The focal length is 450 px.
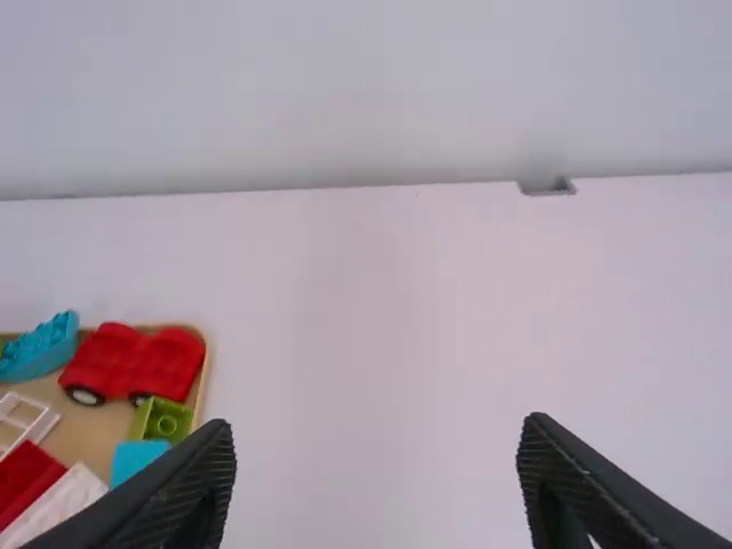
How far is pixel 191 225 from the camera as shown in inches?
18.75

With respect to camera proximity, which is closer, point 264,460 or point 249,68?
point 264,460

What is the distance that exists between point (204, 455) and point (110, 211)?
503 mm

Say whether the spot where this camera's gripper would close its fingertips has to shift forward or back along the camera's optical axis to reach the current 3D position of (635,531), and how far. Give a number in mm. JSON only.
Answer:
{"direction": "back", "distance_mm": 40}

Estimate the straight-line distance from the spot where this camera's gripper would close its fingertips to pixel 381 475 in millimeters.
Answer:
231

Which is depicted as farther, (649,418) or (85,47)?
(85,47)

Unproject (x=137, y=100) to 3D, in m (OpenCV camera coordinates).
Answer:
(-0.246, -0.185, 0.457)

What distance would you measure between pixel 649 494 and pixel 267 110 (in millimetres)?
492

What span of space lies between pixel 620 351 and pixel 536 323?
0.07 meters

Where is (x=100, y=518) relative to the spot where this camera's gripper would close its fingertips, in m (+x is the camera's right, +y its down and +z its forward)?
(-0.036, -0.004, -0.038)

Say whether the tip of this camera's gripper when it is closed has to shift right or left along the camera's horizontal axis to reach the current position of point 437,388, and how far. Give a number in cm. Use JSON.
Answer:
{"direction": "right", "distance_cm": 4.8}

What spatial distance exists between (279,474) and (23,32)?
17.87 inches

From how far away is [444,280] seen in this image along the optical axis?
427 mm

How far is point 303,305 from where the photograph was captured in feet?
1.32

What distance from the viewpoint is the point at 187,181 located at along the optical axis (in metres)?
0.53

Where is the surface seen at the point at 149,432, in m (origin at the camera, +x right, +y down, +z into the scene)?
(-0.150, 0.102, 0.294)

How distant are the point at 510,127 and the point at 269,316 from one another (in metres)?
0.35

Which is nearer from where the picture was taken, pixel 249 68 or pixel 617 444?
pixel 617 444

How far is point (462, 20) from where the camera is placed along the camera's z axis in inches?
17.04

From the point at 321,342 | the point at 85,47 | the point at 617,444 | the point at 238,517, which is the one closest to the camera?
the point at 238,517

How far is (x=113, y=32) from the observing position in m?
0.41

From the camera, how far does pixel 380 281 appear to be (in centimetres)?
42.4

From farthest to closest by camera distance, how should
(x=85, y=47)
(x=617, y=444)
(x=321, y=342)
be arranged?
(x=85, y=47), (x=321, y=342), (x=617, y=444)

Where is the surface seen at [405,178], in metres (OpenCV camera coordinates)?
(0.037, -0.124, 0.553)

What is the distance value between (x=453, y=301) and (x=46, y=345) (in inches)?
13.01

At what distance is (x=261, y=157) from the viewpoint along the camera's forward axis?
515mm

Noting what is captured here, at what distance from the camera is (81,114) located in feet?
1.52
